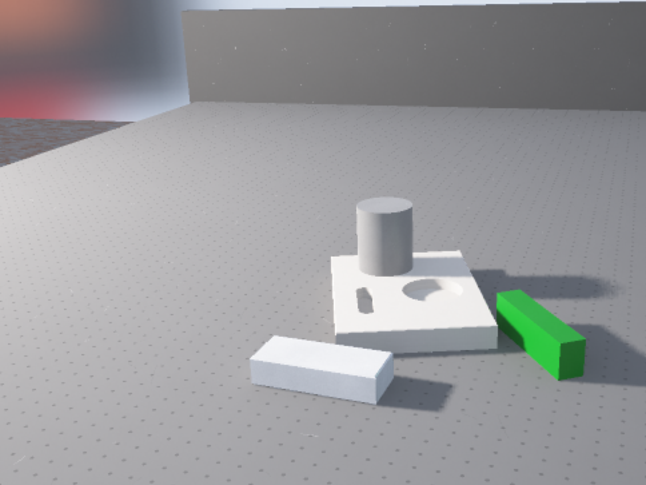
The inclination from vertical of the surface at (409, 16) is 0°.
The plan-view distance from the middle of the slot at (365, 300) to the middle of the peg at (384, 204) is 5.5 centimeters.
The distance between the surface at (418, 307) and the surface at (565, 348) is 9.1 centimeters.
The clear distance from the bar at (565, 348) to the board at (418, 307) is 0.5 centimeters.
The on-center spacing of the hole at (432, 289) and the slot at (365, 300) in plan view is 4.2 centimeters.
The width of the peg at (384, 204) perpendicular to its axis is 3.5 centimeters.
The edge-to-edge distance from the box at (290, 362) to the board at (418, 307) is 1.5 centimeters.
